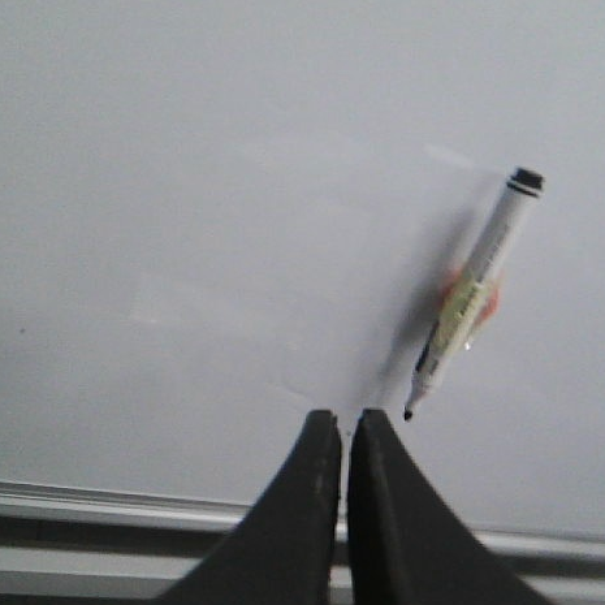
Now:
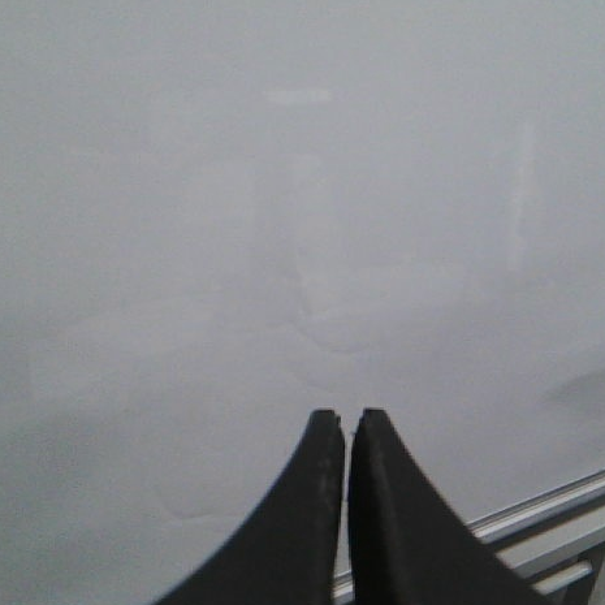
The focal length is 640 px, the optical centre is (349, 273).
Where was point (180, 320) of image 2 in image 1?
[362, 219]
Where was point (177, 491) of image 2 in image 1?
[292, 361]
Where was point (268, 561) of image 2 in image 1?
on the gripper
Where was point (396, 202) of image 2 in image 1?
[547, 201]
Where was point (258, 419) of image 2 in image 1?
[373, 331]
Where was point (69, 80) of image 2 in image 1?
[385, 14]
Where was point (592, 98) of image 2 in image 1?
out of view
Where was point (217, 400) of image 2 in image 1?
[355, 298]
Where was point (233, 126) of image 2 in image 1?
[465, 91]
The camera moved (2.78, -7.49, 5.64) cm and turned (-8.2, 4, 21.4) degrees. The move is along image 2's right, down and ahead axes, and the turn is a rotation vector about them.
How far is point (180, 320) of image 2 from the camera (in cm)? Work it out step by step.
In image 1: (362, 219)
Lens distortion: small
Corrected for the turn = (362, 219) rotated by (8.2, -4, -21.4) degrees = (280, 134)
Disparity in y = 134 − 320 = -186 px
Pixels from centre = 134 − 273 = -139 px
Depth = (focal length × move down − pixels from centre × move ahead) ÷ disparity = (640 × (-7.49) − (-139) × 5.64) ÷ (-186) = (-4793.6 − (-783.96)) ÷ (-186) = -4009.64 ÷ (-186) = 21.6 cm
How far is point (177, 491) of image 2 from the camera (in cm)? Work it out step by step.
In image 1: (292, 361)
Lens distortion: small
Corrected for the turn = (292, 361) rotated by (8.2, -4, -21.4) degrees = (268, 294)
Disparity in y = 294 − 491 = -197 px
Pixels from centre = 294 − 273 = 21 px
Depth = (focal length × move down − pixels from centre × move ahead) ÷ disparity = (640 × (-7.49) − 21 × 5.64) ÷ (-197) = (-4793.6 − 118.44) ÷ (-197) = -4912.04 ÷ (-197) = 24.9 cm
